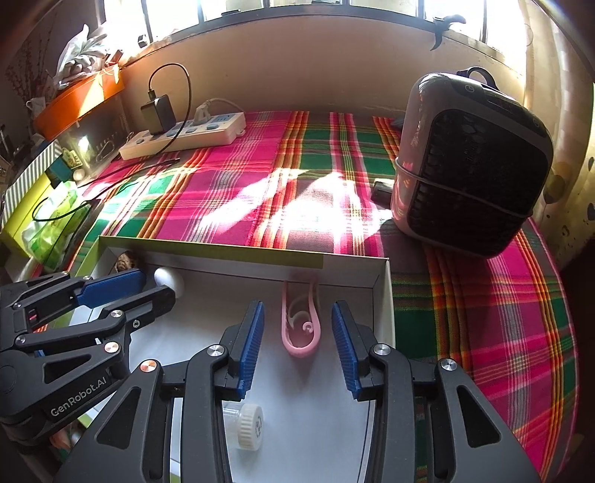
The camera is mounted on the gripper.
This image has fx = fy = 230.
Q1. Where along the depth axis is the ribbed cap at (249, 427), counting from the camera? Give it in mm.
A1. 80 mm.

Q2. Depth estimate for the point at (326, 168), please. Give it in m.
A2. 0.241 m.

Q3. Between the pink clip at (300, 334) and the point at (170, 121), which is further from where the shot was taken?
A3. The point at (170, 121).

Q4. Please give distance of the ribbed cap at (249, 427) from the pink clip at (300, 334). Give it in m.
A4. 0.059 m.

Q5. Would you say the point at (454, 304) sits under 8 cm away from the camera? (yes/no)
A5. No.

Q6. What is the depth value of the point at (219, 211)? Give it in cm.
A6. 20.6 cm.

